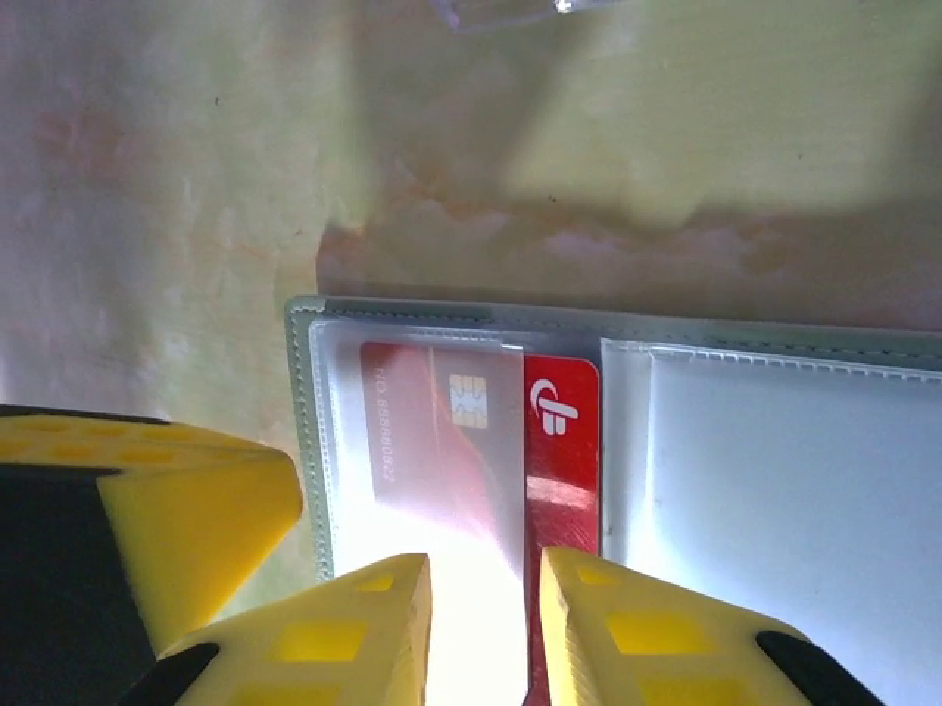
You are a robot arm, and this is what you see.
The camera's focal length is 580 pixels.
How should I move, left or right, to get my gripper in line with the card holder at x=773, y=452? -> The card holder at x=773, y=452 is positioned to the gripper's right.
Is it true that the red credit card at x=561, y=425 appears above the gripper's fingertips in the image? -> Yes.
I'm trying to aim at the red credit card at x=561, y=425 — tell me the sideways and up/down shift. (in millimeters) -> The alignment correction needed for the red credit card at x=561, y=425 in the gripper's frame is 14 millimetres right and 16 millimetres up.
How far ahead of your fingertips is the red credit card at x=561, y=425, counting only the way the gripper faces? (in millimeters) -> To be level with the red credit card at x=561, y=425, the gripper must still advance 22 millimetres.
